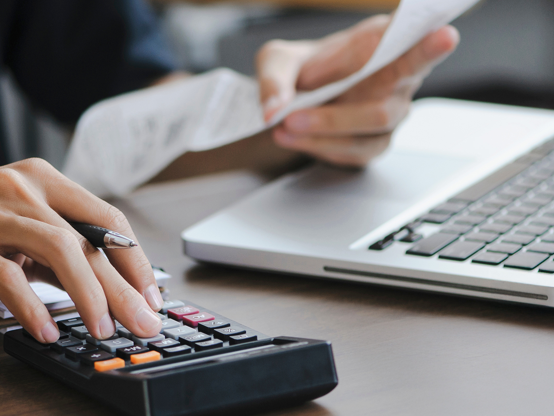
For the long paper receipt at <226, 102> versus the black ballpoint pen, closer to the camera is the black ballpoint pen.
